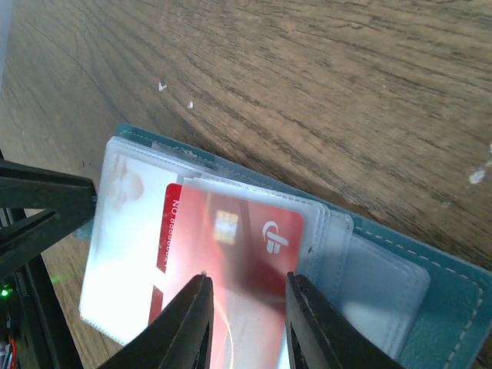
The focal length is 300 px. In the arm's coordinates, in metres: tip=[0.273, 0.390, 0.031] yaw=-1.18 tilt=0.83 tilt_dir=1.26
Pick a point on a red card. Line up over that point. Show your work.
Red card: at (240, 241)
Spot straight below the gripper: (258, 289)
Error right in the picture ≈ -0.007 m
Error up in the picture ≈ 0.016 m
Picture right, in the arm's axes = (cos(yaw), sin(yaw)) = (cos(-1.18), sin(-1.18)) = (0.381, -0.925)
Picture up, in the arm's axes = (-sin(yaw), cos(yaw)) = (0.925, 0.381)
Move = error right × picture right + error up × picture up = -0.007 × (0.381, -0.925) + 0.016 × (0.925, 0.381) = (0.012, 0.013) m
Goal = tip + move = (0.273, 0.390) + (0.012, 0.013) = (0.285, 0.403) m
Length of the move = √(0.012² + 0.013²) = 0.018 m
Lined up already (within 0.02 m)? 0.018 < 0.02, so yes
